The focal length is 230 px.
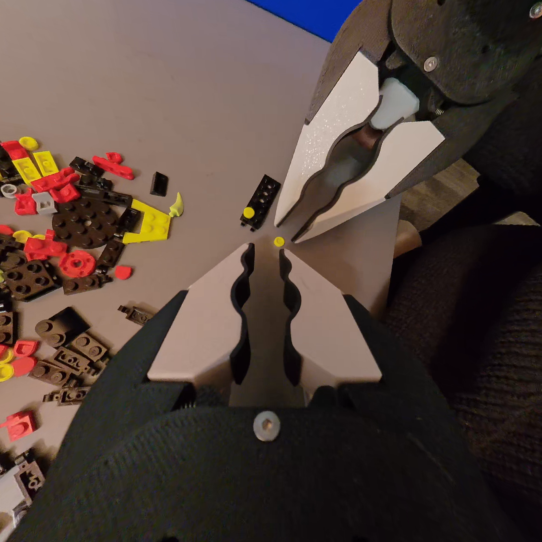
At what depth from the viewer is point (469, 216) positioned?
307mm

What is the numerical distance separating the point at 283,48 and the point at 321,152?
0.20 metres

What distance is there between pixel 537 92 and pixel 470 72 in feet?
0.47

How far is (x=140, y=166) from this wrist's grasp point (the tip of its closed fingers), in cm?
10.9

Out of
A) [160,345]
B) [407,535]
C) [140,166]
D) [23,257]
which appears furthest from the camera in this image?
[140,166]

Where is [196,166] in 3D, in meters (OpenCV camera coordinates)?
(-0.057, -0.080, 0.174)

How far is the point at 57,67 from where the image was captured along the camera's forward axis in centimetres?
15.9

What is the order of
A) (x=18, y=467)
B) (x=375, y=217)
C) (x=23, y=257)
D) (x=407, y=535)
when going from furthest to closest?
1. (x=375, y=217)
2. (x=23, y=257)
3. (x=18, y=467)
4. (x=407, y=535)

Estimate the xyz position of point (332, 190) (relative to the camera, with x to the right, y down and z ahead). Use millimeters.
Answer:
(58, -76, 213)

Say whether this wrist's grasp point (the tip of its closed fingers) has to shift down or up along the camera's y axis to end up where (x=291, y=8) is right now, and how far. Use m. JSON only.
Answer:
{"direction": "up", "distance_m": 0.273}

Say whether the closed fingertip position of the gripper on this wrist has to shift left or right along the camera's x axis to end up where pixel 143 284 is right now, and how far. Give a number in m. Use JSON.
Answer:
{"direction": "left", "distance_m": 0.078}

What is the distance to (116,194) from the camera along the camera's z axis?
144 mm

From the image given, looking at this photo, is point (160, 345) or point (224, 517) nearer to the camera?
point (224, 517)

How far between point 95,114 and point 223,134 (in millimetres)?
88

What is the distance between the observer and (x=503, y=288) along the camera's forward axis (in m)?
0.15

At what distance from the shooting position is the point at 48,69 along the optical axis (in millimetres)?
156

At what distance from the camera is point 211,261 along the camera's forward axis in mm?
158

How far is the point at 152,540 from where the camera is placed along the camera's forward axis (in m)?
0.04

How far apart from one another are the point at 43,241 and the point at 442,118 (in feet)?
0.74

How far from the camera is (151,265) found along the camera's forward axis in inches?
5.69

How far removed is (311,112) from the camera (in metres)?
0.13

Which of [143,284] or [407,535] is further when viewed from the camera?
[143,284]

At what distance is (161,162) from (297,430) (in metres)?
0.18

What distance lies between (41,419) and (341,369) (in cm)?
14.5

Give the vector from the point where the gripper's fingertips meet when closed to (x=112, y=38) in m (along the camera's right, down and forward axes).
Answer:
(-0.125, -0.169, 0.027)

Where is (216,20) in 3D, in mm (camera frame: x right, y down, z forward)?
(-54, -246, 223)

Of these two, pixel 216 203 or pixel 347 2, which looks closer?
pixel 216 203
